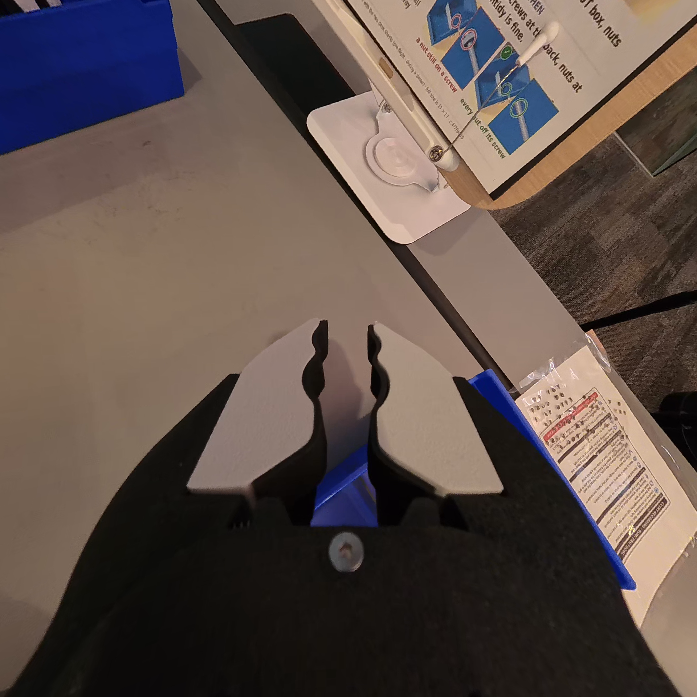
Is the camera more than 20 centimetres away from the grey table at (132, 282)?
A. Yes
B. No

A

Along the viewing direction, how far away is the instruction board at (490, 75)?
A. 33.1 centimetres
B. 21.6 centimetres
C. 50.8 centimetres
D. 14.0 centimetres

B

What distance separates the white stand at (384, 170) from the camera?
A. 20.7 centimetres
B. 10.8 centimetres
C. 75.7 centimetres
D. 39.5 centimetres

D

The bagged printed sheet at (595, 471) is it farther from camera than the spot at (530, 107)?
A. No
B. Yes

B

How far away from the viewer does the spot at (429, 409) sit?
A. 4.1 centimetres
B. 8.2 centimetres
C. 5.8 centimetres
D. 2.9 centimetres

B

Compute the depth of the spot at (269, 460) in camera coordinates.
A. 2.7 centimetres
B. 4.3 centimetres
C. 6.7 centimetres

C

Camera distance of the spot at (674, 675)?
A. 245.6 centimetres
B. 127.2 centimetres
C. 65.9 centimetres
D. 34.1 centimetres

D

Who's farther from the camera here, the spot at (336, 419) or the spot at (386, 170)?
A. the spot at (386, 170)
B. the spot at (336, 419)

A

